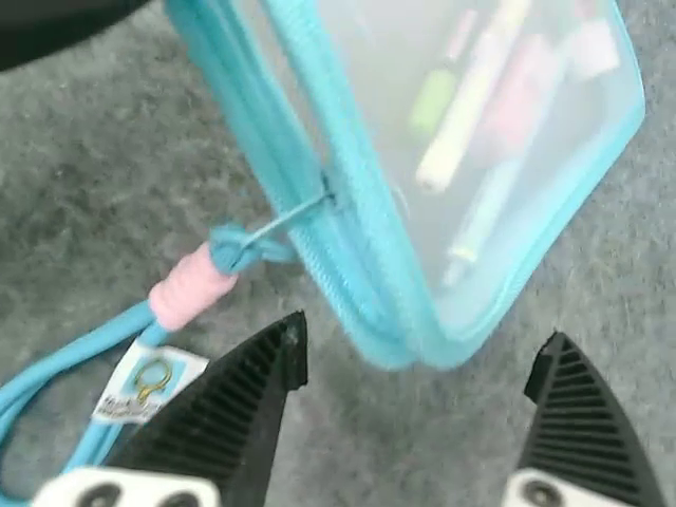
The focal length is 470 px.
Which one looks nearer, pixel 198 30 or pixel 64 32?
pixel 64 32

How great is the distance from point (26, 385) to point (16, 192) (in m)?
0.066

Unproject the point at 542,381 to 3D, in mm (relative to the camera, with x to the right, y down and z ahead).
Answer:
(44, 29, 108)

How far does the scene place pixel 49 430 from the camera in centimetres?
16.2

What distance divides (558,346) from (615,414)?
0.025m

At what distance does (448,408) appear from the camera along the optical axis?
0.679ft

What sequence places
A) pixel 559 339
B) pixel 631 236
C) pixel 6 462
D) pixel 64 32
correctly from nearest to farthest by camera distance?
pixel 64 32, pixel 559 339, pixel 6 462, pixel 631 236

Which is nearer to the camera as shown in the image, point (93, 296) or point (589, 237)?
point (93, 296)

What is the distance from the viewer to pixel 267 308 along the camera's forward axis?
187 millimetres

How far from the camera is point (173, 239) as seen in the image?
7.02 inches

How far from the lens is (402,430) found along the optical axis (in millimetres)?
200

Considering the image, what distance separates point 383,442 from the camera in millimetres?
197

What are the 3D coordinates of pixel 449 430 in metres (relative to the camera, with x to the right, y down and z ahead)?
(0.044, 0.076, 0.206)

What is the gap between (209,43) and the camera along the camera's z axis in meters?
0.121

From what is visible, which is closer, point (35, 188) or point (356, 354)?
point (35, 188)

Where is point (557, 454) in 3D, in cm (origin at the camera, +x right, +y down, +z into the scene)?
(3.6, 3.5, 8.3)

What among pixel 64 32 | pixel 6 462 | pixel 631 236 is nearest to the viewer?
pixel 64 32

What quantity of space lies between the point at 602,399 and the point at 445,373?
0.375 feet

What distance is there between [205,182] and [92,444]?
0.100 metres

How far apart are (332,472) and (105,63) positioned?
178 millimetres

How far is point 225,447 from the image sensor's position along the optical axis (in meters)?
0.089

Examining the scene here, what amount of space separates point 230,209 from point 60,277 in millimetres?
63

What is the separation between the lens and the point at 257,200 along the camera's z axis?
18.9 cm
